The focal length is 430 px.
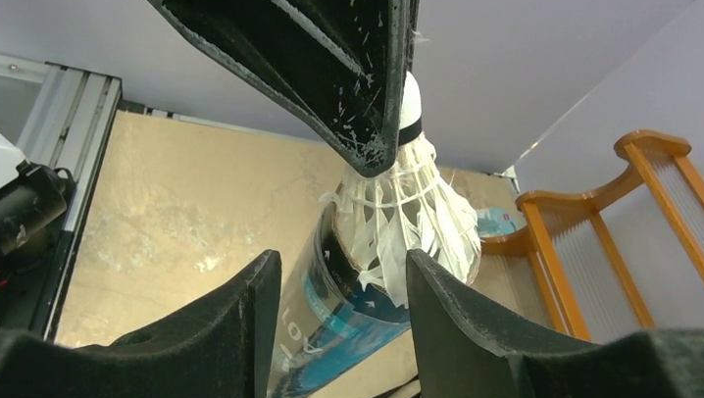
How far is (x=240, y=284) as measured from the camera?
4.19 inches

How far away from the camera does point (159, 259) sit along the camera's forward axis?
1.702 ft

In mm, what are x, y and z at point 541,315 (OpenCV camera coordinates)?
(310, 190, 691)

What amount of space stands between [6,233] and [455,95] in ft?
2.053

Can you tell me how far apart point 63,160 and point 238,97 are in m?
0.266

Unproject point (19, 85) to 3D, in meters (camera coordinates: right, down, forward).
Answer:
(-0.459, -0.156, 0.580)

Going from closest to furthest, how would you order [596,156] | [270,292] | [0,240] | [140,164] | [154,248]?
1. [270,292]
2. [0,240]
3. [154,248]
4. [140,164]
5. [596,156]

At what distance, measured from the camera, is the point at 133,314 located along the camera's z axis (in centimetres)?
47.3

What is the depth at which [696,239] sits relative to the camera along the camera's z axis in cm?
46.5

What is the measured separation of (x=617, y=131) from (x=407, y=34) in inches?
27.48

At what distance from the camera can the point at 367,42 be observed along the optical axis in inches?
4.36

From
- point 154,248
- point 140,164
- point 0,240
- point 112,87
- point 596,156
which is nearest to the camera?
point 0,240

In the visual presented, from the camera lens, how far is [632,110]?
0.654m

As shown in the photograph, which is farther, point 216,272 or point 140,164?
point 140,164

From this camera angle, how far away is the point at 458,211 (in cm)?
16.5

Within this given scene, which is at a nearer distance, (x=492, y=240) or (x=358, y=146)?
(x=358, y=146)

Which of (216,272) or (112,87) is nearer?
(216,272)

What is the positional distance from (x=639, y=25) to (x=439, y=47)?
296 mm

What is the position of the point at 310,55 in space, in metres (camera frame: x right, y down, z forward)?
(-0.011, -0.038, 0.115)

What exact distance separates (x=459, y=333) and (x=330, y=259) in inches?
3.58

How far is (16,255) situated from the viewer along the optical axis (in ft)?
1.388

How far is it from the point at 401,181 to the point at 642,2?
0.655 m

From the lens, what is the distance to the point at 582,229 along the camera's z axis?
2.159 ft
